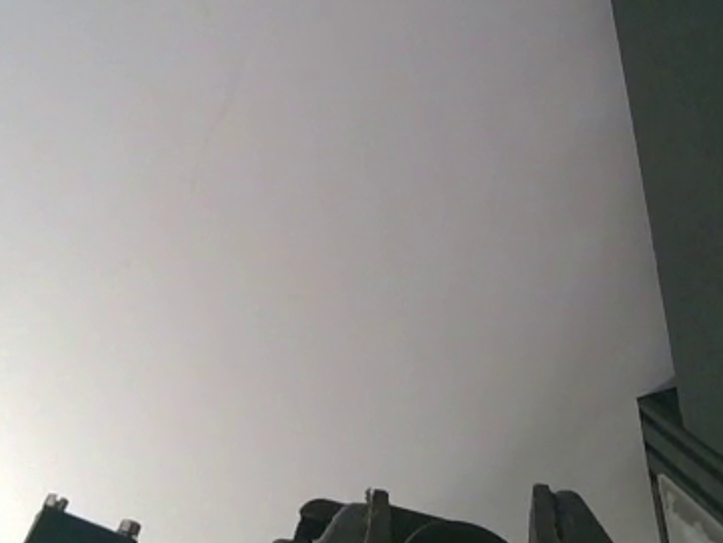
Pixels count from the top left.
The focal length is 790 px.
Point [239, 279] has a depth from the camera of 62.2 centimeters.
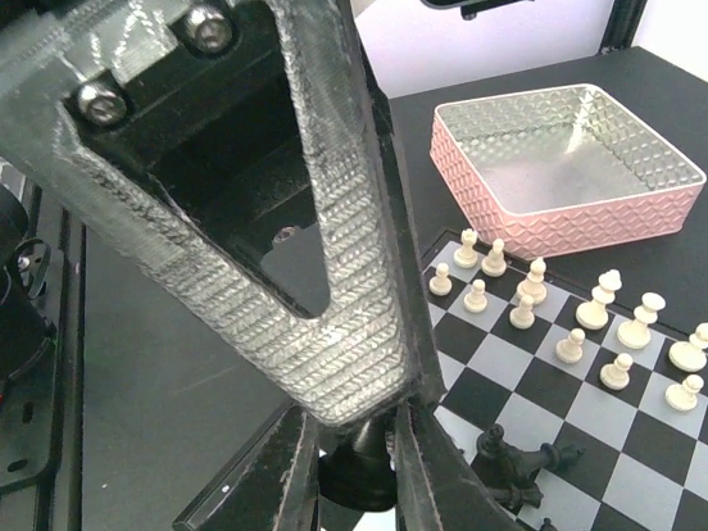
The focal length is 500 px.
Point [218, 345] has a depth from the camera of 35.4 centimeters.
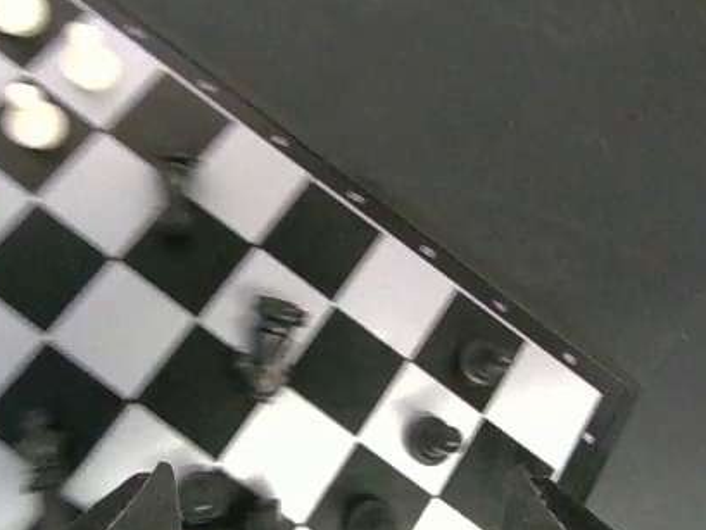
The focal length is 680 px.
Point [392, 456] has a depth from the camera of 21.7 centimeters.
